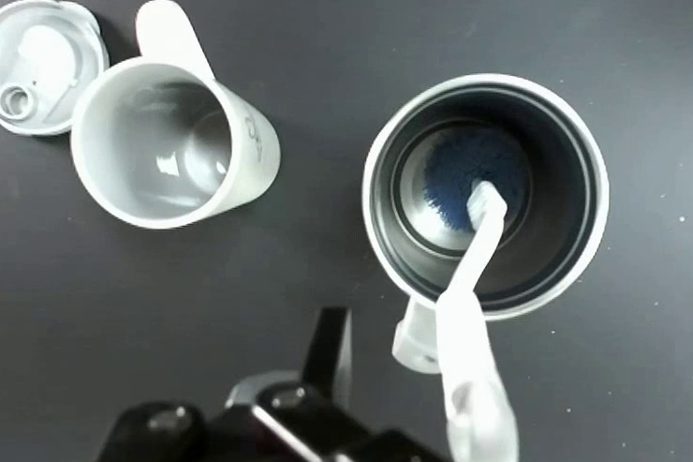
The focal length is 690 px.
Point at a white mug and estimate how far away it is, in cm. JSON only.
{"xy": [174, 143], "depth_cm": 44.7}
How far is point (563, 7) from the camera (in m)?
0.445
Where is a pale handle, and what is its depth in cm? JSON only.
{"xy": [166, 36], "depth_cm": 36.3}
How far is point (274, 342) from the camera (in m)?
0.481
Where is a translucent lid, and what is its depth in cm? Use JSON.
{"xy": [36, 54], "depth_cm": 45.0}
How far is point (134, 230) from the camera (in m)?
0.475
